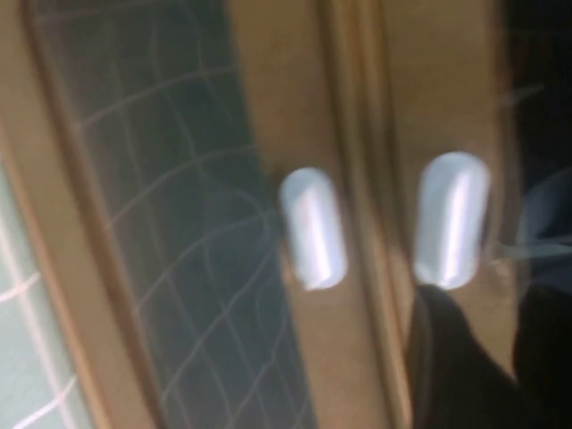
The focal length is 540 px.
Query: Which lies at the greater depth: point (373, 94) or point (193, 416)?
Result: point (193, 416)
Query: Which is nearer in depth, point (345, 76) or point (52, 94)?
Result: point (345, 76)
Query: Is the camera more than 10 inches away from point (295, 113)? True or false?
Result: false
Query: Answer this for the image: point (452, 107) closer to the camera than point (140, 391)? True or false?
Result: true
